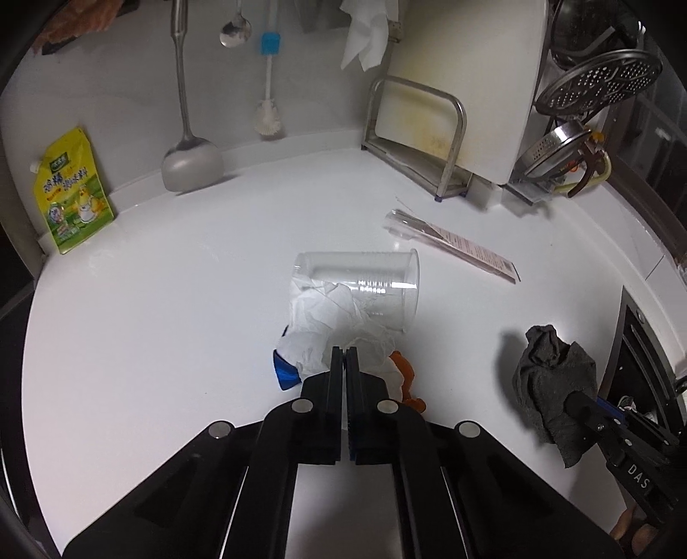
Looking through the camera, pixel <521, 161> is about 0.322 m away.
Comparing how far pixel <414, 443> and pixel <357, 66> are from the camera, the nearer is pixel <414, 443>.
A straight line from pixel <428, 259> to pixel <221, 370> would be 0.243 m long.
From the lens, pixel <221, 370> is about 0.186 m away.
The image puts pixel <188, 391> at a depth of 0.170 m.
Pixel <252, 310> lies at roughly 0.225 m from the camera.
